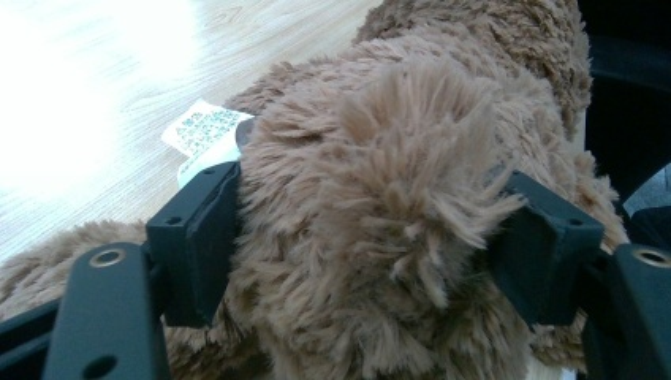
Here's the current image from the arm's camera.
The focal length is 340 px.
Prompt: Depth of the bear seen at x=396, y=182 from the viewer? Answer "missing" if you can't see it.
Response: Around 79 mm

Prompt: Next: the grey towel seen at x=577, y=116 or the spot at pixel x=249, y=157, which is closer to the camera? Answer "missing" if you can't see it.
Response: missing

